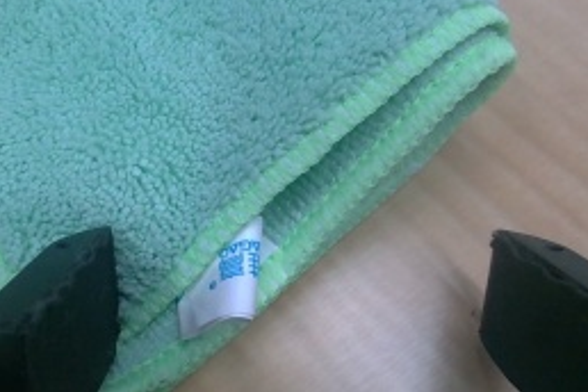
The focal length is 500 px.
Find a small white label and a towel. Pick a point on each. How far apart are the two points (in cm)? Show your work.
Small white label: pixel (217, 301), depth ≈ 8.5 cm
Towel: pixel (167, 99), depth ≈ 9.9 cm
Gap in the image plane ≈ 4.0 cm
Depth gap = 9.9 − 8.5 = 1.4 cm
Straight-line distance = √(gap in the image plane² + depth gap²) = √(4.0² + 1.4²) = 4.2 cm
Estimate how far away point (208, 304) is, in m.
0.086
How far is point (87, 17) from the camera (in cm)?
11.0
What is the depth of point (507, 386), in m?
0.099
